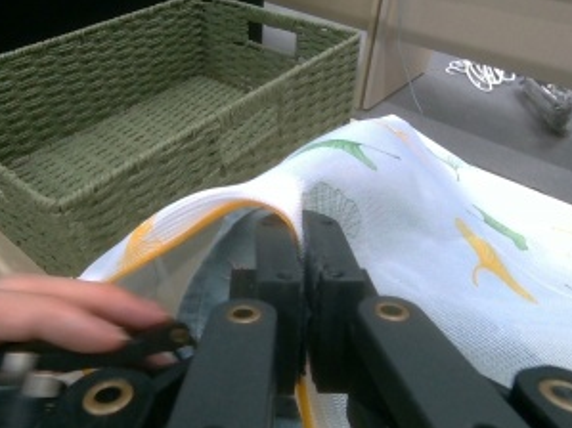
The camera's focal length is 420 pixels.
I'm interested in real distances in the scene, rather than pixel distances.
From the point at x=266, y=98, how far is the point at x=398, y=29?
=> 142.9 cm
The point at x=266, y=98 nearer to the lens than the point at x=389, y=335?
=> no
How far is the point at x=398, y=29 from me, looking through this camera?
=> 158.9 cm
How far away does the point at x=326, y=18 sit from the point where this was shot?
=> 172.6 cm
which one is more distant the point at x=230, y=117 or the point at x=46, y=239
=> the point at x=230, y=117
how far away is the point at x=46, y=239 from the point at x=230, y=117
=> 16.6 cm
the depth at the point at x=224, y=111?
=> 32.5 cm
